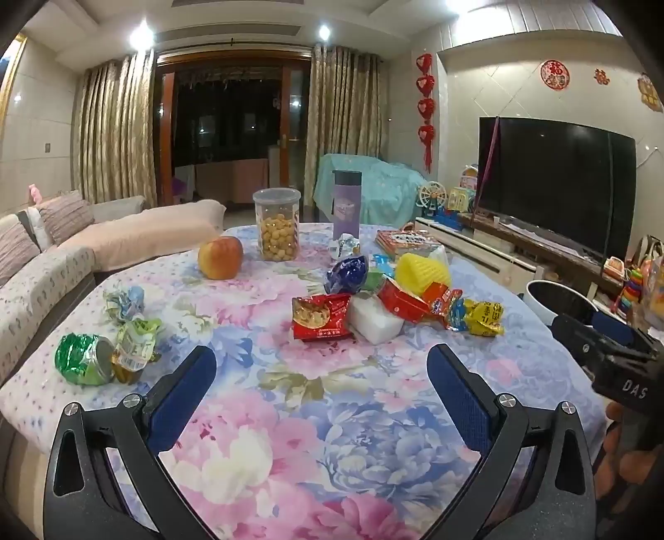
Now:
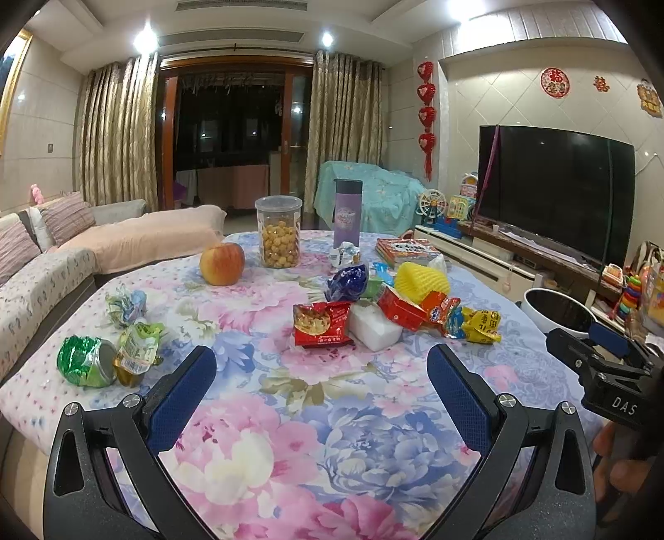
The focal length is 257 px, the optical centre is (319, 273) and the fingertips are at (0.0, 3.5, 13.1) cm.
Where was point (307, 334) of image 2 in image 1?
[306, 327]
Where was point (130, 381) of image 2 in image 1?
[127, 378]
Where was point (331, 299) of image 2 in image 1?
[331, 292]
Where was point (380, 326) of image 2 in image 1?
[380, 319]
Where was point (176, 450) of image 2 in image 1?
[175, 448]
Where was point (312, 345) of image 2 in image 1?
[311, 339]
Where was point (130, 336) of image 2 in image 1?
[126, 332]
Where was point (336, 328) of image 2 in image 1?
[335, 321]
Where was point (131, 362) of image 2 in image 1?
[128, 359]
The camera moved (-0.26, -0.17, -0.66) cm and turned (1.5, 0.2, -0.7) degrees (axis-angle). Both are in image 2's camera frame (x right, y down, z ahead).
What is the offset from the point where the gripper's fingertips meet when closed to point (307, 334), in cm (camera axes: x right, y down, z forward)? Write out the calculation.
Same point in image 1: (306, 327)
Lens distortion: small
With the camera's turn undone = (306, 327) rotated by (-1.5, -0.2, 0.7) degrees = (304, 334)
Parallax in x = 304 - 307 = -3 px, too small to triangulate
Estimated depth ≈ 29.7 cm
Right of the camera ≈ -1.4 cm
Down from the camera ≈ 7.2 cm
From the fingertips = (right, down, depth) - fingertips = (-1.4, 7.2, 29.7) - (0.0, 3.5, 13.1) = (-1.4, 3.7, 16.6) cm
Between the fingers? no
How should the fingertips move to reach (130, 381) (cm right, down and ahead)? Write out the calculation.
Same point in image 1: (127, 378)
Lens distortion: too large to triangulate
Estimated depth ≈ 20.9 cm
Right of the camera ≈ -21.1 cm
Down from the camera ≈ 11.9 cm
From the fingertips = (right, down, depth) - fingertips = (-21.1, 11.9, 20.9) - (0.0, 3.5, 13.1) = (-21.1, 8.4, 7.8) cm
Between the fingers? no
